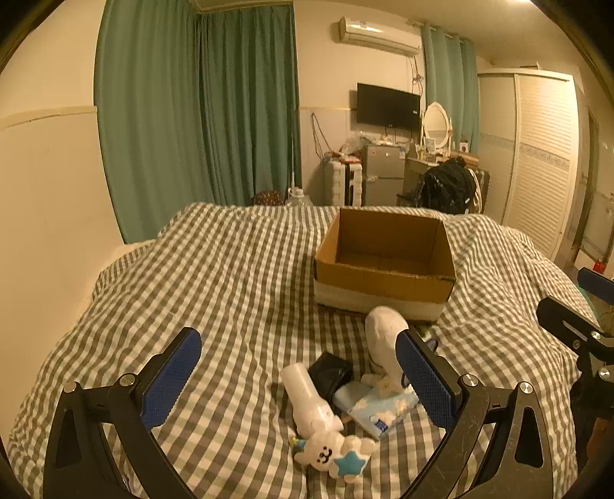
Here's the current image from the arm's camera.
which one is more distant the black pouch near (331,374) or the black bag near (449,188)
Reply in plain English. Answer: Between the black pouch near (331,374) and the black bag near (449,188), the object deeper in the scene is the black bag.
Need depth of the blue tissue pack near (381,411) from the camera. Reply in plain English. Answer: The blue tissue pack near (381,411) is at a depth of 202 mm.
How far off is the white bottle near (304,399) from whoever took this picture? Reply in plain English. Answer: Relative to the camera, the white bottle near (304,399) sits at a depth of 225 mm.
Need depth of the checked bedspread near (215,291) from the camera. Reply in plain English. Answer: From where the picture was taken, the checked bedspread near (215,291) is about 376 mm away.
Tell me the depth offset from the spot at (321,256) to the spot at (235,124). Reply in plain English. Answer: The distance from the camera to the spot at (235,124) minus the distance to the spot at (321,256) comes out to 1579 mm.
The small fridge near (383,180) farther than the spot at (295,293) by? Reply in plain English. Answer: Taking the spot at (295,293) as the reference, the small fridge near (383,180) is farther away by 1503 mm.
depth from camera for the white sock near (383,341)
Reply in plain English. Answer: The white sock near (383,341) appears at a camera distance of 259 mm.
Need the farther of the spot at (316,237) and the spot at (229,307) from the camera. Reply in plain English. Answer: Of the two, the spot at (316,237) and the spot at (229,307), the farther is the spot at (316,237).
